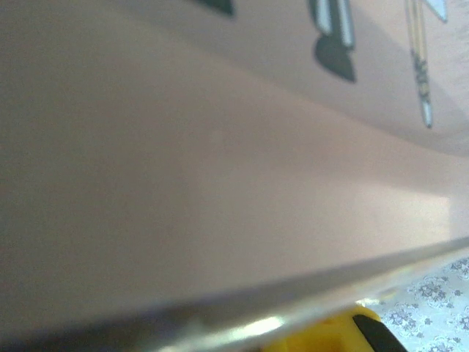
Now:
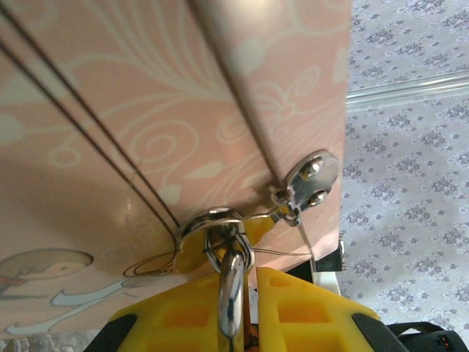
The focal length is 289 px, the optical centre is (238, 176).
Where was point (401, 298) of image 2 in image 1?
[403, 323]
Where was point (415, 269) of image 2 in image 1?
[419, 293]
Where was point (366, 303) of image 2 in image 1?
hidden
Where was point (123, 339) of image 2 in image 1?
on the gripper
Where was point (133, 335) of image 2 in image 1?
on the gripper
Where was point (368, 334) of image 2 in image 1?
on the gripper
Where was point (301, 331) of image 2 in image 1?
moved
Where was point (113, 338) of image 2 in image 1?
on the gripper
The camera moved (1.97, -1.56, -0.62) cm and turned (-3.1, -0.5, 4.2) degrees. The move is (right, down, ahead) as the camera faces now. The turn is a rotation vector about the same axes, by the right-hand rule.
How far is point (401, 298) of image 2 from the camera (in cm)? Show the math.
Match in image 1: (403, 323)
Lens distortion: small
With the camera's turn undone = (403, 323) rotated by (3.1, 0.5, -4.2) degrees = (412, 292)
Parallax in x = 412 - 401 = 11 px
Pixels from centre = 412 - 238 = 174 px
Depth = (focal length · move right - pixels from centre · move ahead) / parallax = (289 · 1.97 - 174 · (-0.62)) / 11 = (569.33 - (-107.88)) / 11 = 677.21 / 11 = 61.6 cm
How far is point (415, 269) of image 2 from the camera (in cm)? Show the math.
Match in image 1: (419, 293)
Lens distortion: small
With the camera's turn undone = (419, 293) rotated by (3.1, 0.5, -4.2) degrees = (426, 262)
Parallax in x = 426 - 415 = 11 px
Pixels from centre = 426 - 238 = 188 px
Depth = (focal length · move right - pixels from centre · move ahead) / parallax = (289 · 1.97 - 188 · (-0.62)) / 11 = (569.33 - (-116.56)) / 11 = 685.89 / 11 = 62.4 cm
